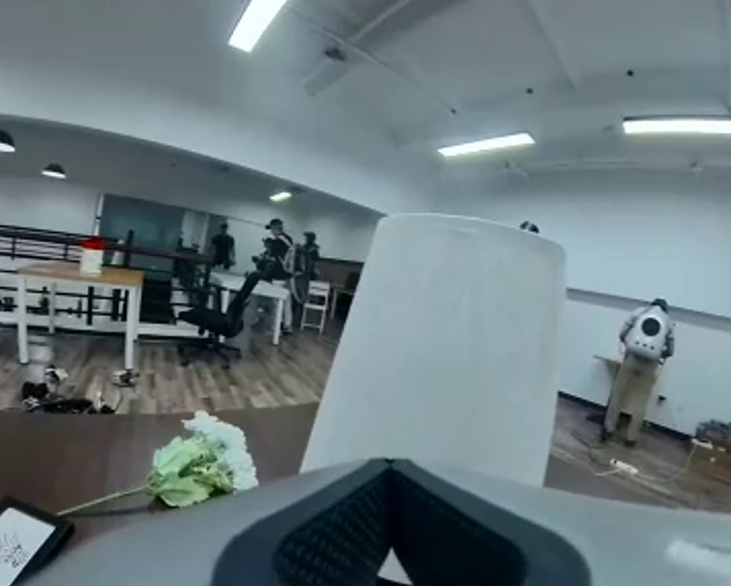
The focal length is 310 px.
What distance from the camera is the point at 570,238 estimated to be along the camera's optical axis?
3.279m

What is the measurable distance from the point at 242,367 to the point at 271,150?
248.9 centimetres

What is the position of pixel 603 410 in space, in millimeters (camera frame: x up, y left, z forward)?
(-1349, -2736, 2859)

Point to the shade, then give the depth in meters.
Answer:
(445, 341), 0.130 meters

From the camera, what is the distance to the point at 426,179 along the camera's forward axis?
15.762 ft

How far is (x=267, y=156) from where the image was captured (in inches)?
135.77

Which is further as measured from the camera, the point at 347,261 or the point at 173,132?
the point at 347,261

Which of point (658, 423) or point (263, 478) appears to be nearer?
point (263, 478)

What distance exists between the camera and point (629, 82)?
1.908m

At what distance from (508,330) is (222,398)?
236.7 cm

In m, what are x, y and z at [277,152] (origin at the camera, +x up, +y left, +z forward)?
(1.688, 1.064, 3.505)

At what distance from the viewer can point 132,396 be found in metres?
1.757

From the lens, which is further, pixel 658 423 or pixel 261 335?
pixel 261 335

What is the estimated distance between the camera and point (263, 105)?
3255mm

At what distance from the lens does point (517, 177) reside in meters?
3.879

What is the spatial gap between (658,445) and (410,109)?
4660 millimetres

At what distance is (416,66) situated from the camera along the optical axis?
2740mm

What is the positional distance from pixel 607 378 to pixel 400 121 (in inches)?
162.45
